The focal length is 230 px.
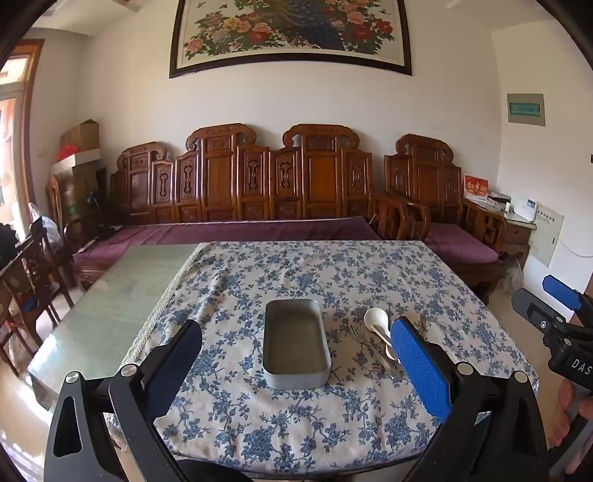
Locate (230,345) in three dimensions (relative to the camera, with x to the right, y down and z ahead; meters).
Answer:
(-0.146, 0.229, 0.463)

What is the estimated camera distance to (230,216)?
157.7 cm

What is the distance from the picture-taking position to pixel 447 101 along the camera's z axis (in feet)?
4.406

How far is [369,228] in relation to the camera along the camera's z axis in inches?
54.86

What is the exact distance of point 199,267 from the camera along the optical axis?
0.769 meters

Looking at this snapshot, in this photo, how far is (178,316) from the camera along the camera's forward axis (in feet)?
1.751

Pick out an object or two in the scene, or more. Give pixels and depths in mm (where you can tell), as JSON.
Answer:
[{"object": "empty grey metal box", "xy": [296, 342], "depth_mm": 476}, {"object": "carved wooden sofa", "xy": [259, 209], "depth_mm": 1569}, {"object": "blue-flowered tablecloth", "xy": [297, 422], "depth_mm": 302}, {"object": "glass-topped table", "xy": [107, 300]}, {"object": "metal fork", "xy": [367, 344], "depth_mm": 459}, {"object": "white spoon", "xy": [377, 321], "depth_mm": 506}]

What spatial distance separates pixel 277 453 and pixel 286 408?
0.090 meters

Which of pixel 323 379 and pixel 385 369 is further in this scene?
pixel 385 369

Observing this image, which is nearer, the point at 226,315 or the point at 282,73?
the point at 226,315

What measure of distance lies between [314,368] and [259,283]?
33.7 cm

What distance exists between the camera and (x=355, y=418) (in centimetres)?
30.4

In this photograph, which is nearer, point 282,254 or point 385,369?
point 385,369

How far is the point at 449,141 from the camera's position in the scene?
1.466m

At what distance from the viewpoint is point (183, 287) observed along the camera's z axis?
0.655 m

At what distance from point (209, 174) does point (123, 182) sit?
821 millimetres

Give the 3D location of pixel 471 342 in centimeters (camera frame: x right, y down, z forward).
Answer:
(44.1, 24.7, 42.2)

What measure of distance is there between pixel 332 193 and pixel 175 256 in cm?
108.5
